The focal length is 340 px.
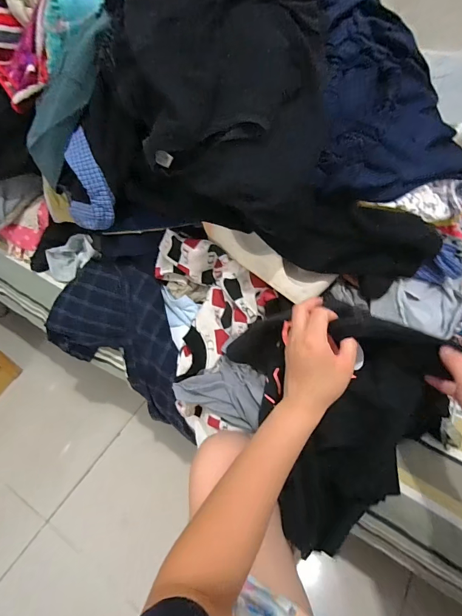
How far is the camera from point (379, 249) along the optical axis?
1.877ft

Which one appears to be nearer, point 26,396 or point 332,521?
point 332,521

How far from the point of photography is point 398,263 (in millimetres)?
576

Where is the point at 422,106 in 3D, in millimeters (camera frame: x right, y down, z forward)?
(325, -341, 576)

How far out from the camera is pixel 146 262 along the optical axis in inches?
26.41

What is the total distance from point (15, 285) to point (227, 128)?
71.9cm

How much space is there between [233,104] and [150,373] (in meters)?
0.479

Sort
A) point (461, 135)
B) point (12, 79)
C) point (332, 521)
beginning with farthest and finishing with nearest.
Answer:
point (461, 135) > point (12, 79) > point (332, 521)

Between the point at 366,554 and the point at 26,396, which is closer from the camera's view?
the point at 366,554

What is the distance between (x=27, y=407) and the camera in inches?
44.74

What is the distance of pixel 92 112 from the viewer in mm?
556

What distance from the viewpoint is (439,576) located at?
501 mm

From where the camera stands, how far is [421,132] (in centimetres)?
56.0

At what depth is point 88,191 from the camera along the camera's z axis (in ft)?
1.866

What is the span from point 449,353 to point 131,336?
0.535 m

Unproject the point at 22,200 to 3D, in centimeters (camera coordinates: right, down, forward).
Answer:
(-50.4, -26.0, 84.0)

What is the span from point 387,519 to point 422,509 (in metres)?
0.062

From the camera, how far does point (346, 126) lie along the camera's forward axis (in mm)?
491

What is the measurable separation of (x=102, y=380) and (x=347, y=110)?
3.532ft

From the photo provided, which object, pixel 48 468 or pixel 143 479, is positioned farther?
pixel 48 468

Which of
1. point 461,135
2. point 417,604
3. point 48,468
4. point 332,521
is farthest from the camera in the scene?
point 48,468

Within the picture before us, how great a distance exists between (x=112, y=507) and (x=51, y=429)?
405 mm

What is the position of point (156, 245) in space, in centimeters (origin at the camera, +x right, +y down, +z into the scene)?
(-14.5, -12.1, 67.1)
